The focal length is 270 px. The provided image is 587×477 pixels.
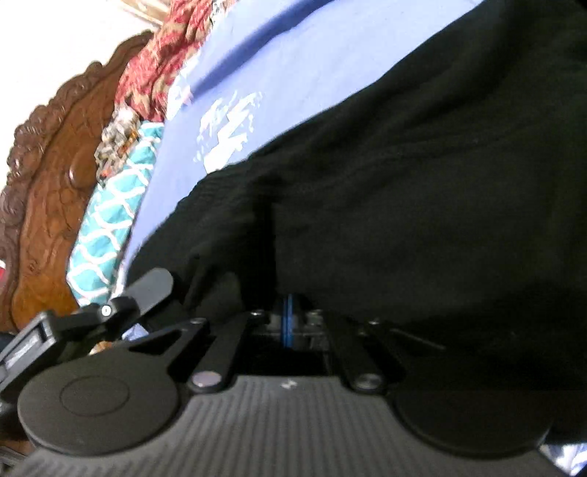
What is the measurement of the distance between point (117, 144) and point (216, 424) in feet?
2.421

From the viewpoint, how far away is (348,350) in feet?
0.217

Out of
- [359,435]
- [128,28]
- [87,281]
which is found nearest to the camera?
[359,435]

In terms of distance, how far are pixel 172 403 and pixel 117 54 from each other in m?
1.258

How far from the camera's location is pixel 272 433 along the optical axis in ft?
0.122

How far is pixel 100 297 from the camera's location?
1.387ft

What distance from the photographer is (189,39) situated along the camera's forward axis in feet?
1.854

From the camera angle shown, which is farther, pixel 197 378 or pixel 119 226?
pixel 119 226

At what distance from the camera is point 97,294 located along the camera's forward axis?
421 millimetres

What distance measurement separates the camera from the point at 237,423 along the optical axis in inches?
1.56

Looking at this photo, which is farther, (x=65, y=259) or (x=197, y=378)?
(x=65, y=259)

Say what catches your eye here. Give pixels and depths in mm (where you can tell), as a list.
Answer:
- carved wooden headboard [44,202]
- red patterned blanket [158,62]: 568 mm
- teal patterned pillow [109,228]: 480 mm
- pants [421,183]

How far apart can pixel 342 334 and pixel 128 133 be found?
0.724 m

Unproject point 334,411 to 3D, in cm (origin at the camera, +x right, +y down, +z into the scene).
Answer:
(1.0, 3.8, 4.3)

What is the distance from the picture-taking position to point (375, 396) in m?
0.046

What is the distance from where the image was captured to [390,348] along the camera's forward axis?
66mm

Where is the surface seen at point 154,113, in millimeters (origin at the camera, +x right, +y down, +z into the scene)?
(-351, -294, 597)

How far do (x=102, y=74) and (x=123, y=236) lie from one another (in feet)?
2.544
